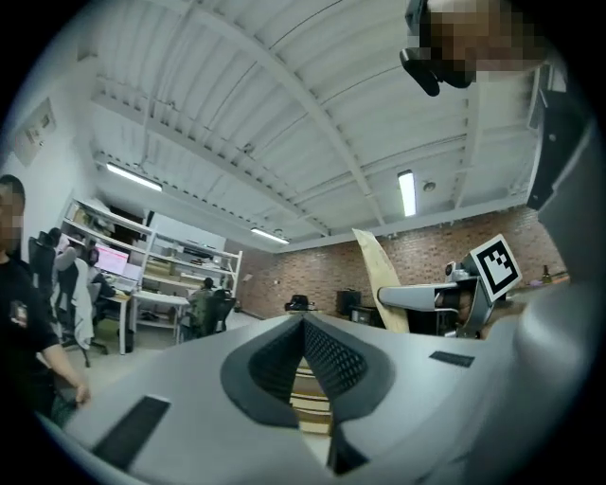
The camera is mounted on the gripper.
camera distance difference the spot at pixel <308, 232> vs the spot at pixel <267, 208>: 1.30 m
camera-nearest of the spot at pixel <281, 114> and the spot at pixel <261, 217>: The spot at pixel <281, 114>
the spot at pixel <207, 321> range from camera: 2.02 m
